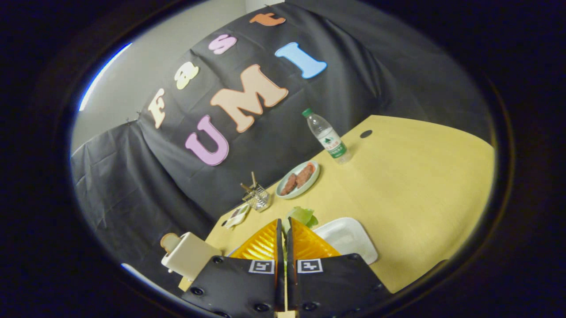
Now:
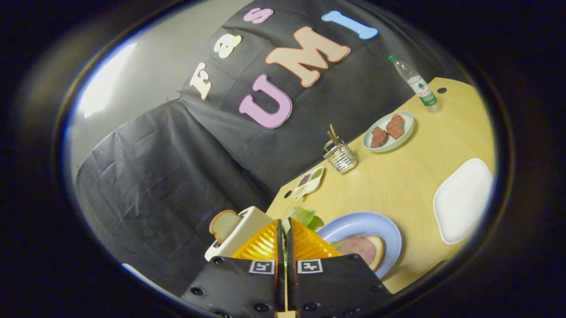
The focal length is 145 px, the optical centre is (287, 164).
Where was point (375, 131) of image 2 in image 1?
[290, 178]
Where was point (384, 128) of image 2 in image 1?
[296, 176]
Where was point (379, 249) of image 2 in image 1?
hidden
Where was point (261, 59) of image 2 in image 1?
[208, 99]
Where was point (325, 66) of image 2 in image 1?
[260, 111]
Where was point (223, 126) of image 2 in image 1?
[171, 158]
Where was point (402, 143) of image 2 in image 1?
[301, 193]
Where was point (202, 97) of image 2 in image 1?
[156, 125]
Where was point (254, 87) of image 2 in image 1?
[199, 127]
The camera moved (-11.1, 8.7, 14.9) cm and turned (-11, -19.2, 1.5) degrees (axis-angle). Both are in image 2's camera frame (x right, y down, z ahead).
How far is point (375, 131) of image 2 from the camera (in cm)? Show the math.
Match in image 1: (290, 178)
Lens distortion: too large to triangulate
Depth by eye ≈ 48.1 cm
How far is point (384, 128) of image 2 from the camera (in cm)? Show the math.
Match in image 1: (296, 176)
Lens distortion: too large to triangulate
Depth by eye ≈ 45.9 cm
